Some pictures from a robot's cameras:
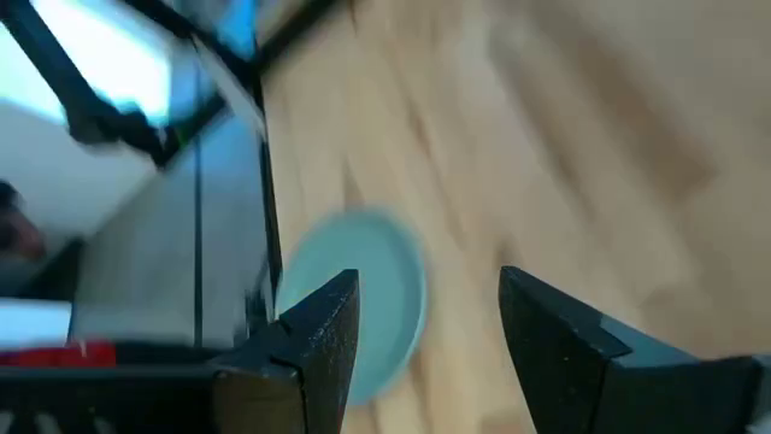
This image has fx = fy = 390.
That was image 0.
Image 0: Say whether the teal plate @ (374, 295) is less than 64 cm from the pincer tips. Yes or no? Yes
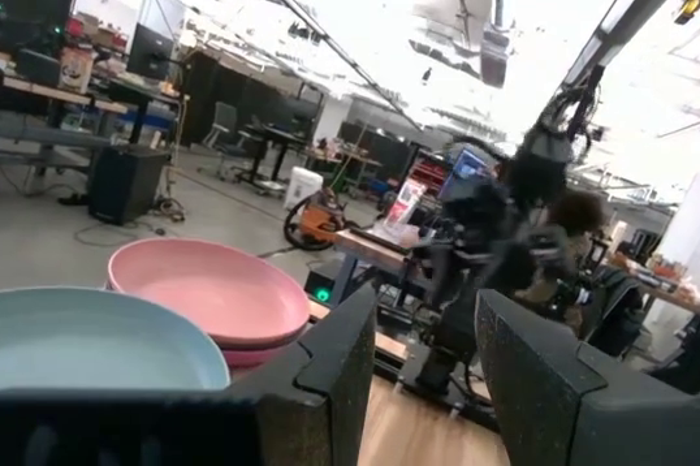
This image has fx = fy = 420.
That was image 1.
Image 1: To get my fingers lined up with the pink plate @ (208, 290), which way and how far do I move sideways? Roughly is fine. My estimate is 22 cm to the left.
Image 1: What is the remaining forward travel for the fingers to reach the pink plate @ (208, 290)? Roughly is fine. 33 cm from the fingertips.
